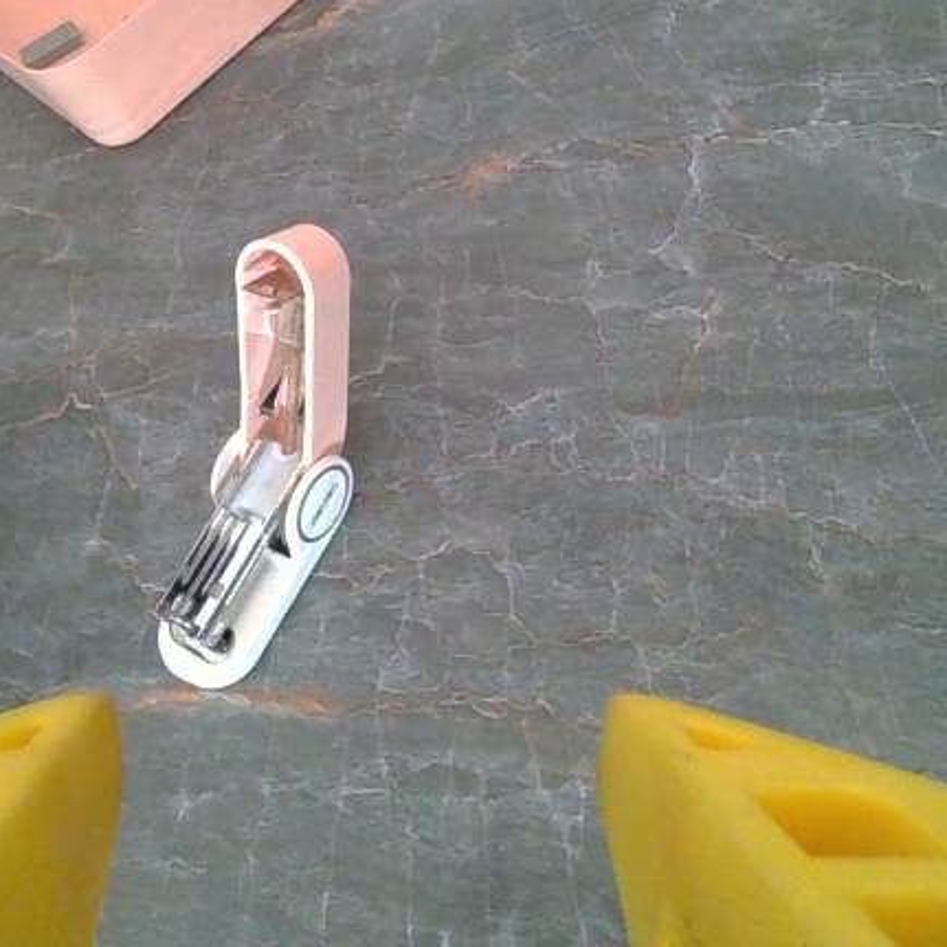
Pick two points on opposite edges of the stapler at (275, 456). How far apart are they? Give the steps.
True span ≈ 11.2 cm
Edge pixels: (222, 686), (328, 232)
Apparent span = √((328 - 222)² + (686 - 232)²) = 466 px
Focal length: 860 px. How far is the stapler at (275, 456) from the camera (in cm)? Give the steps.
Distance = focal length · true span / apparent span = 860 · 11.2 / 466 = 20.7 cm
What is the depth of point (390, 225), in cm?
27.2
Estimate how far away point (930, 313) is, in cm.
20.7
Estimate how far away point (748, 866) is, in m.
0.061
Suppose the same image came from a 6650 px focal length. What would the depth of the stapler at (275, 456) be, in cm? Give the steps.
Distance = focal length · true span / apparent span = 6650 · 11.2 / 466 = 159.8 cm
